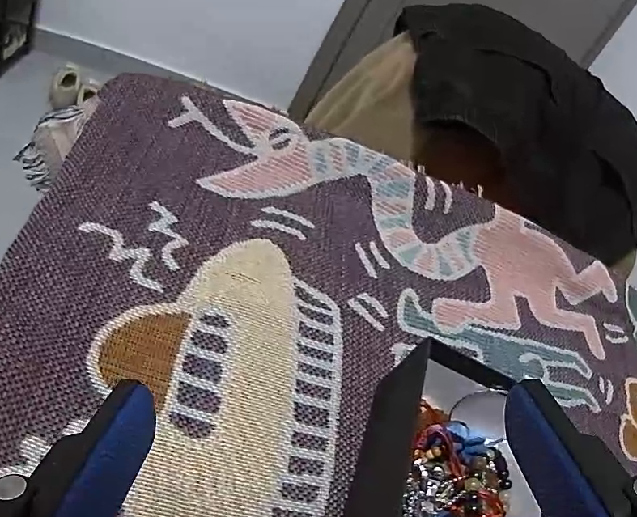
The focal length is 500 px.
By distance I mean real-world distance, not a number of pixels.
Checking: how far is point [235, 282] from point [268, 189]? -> 102mm
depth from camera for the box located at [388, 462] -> 227mm
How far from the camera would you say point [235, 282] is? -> 312mm
